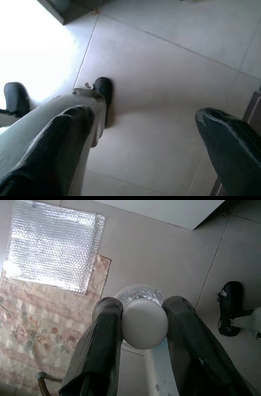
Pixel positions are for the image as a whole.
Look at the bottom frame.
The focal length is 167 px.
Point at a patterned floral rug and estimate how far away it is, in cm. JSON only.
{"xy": [37, 339], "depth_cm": 67.7}
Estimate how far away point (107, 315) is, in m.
0.075
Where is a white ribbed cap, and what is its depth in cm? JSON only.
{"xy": [145, 324], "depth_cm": 8.7}
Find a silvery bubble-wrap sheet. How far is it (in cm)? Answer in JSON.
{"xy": [53, 245], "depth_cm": 59.1}
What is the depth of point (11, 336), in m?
0.681
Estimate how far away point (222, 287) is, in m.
0.611
